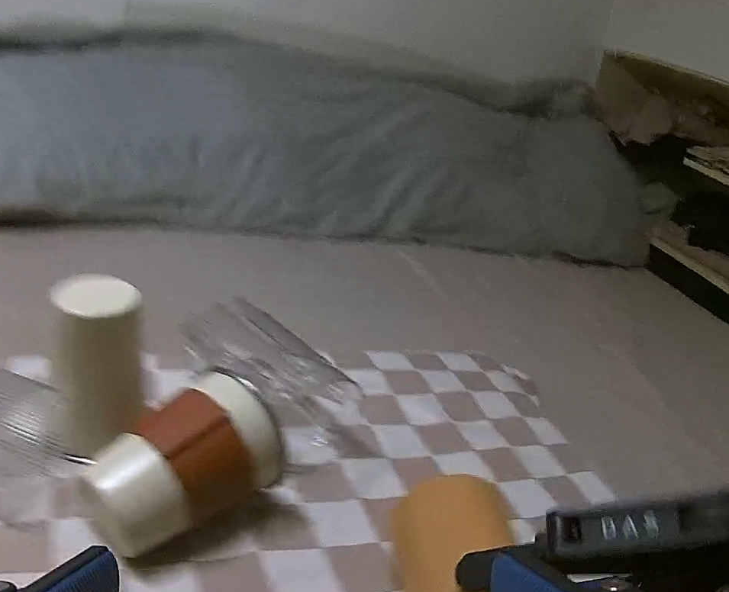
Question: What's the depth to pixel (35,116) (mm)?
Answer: 809

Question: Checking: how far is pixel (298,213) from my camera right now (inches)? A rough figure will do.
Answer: 40

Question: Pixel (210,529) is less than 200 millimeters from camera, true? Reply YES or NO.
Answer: NO.

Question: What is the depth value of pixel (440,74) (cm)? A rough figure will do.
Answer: 139

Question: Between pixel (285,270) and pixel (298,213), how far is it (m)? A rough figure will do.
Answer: 0.19

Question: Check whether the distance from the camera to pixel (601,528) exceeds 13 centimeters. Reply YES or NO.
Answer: YES.

